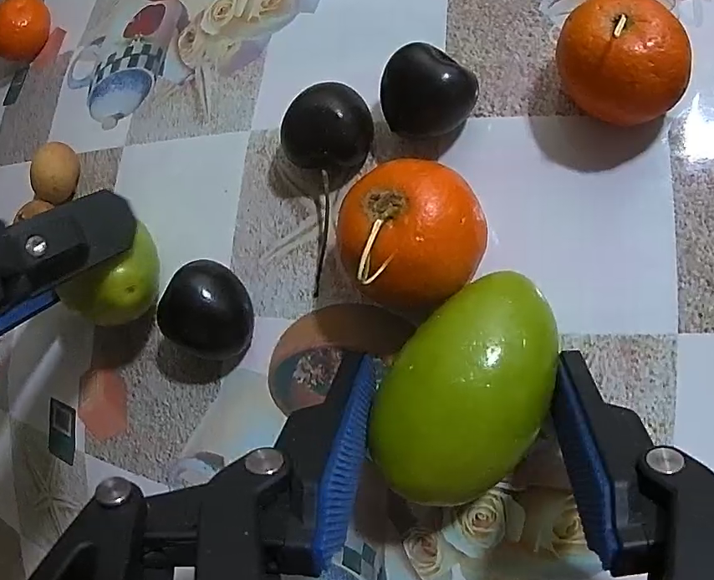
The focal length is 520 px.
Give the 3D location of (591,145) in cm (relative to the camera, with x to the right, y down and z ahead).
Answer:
(6.4, -3.9, 12.6)

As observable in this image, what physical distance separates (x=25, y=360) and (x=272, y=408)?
139mm

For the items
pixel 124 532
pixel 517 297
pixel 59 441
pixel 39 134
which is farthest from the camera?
pixel 39 134

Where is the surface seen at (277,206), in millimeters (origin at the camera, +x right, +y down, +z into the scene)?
(-25, -26, 159)

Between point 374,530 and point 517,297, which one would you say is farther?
point 374,530

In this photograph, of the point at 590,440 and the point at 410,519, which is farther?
the point at 410,519

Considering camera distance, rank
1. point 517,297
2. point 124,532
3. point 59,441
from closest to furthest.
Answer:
point 124,532 < point 517,297 < point 59,441

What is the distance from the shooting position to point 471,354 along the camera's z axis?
0.334 ft

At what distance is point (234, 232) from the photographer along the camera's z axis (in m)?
0.16

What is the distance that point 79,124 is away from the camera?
208 millimetres

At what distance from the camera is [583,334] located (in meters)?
0.12

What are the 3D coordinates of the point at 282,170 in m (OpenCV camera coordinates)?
(-0.025, -0.038, 0.160)

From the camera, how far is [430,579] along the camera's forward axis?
12.8 cm

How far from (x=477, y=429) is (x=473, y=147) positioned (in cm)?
8.0

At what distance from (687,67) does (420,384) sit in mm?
99

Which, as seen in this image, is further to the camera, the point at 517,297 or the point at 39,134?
the point at 39,134

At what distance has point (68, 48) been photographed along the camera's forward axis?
8.87 inches

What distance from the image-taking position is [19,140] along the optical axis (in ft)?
0.75

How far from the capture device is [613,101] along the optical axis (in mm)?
106

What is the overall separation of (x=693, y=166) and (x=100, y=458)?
224 millimetres

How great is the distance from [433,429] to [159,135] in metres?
0.15

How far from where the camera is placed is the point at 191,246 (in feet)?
0.56

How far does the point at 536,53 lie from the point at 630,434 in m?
0.11
